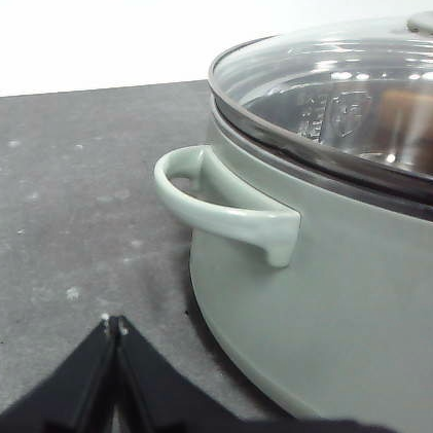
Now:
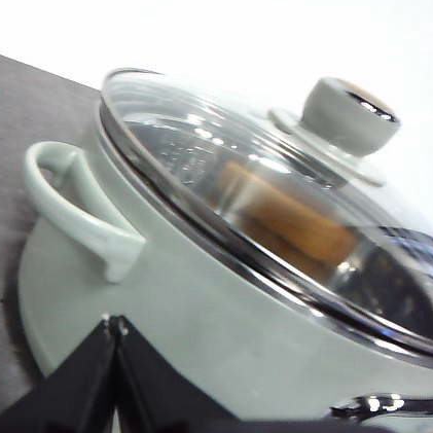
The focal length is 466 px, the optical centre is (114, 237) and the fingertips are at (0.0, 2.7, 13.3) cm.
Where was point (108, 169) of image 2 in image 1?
[239, 155]
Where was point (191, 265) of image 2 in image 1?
[364, 226]
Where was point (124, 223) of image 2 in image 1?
[272, 204]
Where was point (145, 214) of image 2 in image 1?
[291, 187]
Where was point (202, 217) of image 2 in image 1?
[357, 170]
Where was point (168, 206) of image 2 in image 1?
[314, 171]
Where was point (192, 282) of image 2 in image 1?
[372, 243]
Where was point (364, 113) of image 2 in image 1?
out of view
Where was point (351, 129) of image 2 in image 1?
out of view
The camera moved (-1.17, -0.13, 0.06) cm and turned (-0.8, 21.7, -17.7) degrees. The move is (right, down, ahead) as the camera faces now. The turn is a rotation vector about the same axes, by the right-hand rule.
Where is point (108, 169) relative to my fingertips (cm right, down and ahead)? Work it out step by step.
In image 1: (239, 155)
Lens distortion: small
With the camera's turn undone = (239, 155) rotated by (0.8, -21.7, 17.7) degrees = (82, 165)
Shift in x = 82 - 108 = -26 px
Pixels from centre = 82 - 114 = -32 px
Depth = (focal length * move right - pixels from centre * move ahead) / shift = (466 * (-1.17) - (-32) * 0.06) / (-26) = (-545.22 - (-1.92)) / (-26) = -543.3 / (-26) = 20.9 cm
Right of the camera = (x - centre x) * depth / focal length = (108 - 114) * 20.9 / 466 = -0.3 cm
Down from the camera = (y - centre y) * depth / focal length = (169 - 237) * 20.9 / 466 = -3.0 cm
Offset = (right, down, depth) - fingertips = (-0.3, -3.0, 20.9) - (0.0, 2.7, 13.3) = (-0.3, -5.7, 7.6) cm
Is that point where the fingertips would close? no
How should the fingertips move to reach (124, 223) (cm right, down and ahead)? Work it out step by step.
In image 1: (272, 204)
Lens distortion: small
With the camera's turn undone = (272, 204) rotated by (0.8, -21.7, 17.7) degrees = (96, 220)
Shift in x = 96 - 124 = -28 px
Pixels from centre = 96 - 114 = -18 px
Depth = (focal length * move right - pixels from centre * move ahead) / shift = (466 * (-1.17) - (-18) * 0.06) / (-28) = (-545.22 - (-1.08)) / (-28) = -544.14 / (-28) = 19.4 cm
Right of the camera = (x - centre x) * depth / focal length = (124 - 114) * 19.4 / 466 = 0.4 cm
Down from the camera = (y - centre y) * depth / focal length = (223 - 237) * 19.4 / 466 = -0.6 cm
Offset = (right, down, depth) - fingertips = (0.4, -0.6, 19.4) - (0.0, 2.7, 13.3) = (0.4, -3.3, 6.1) cm
Is that point where the fingertips would close? no
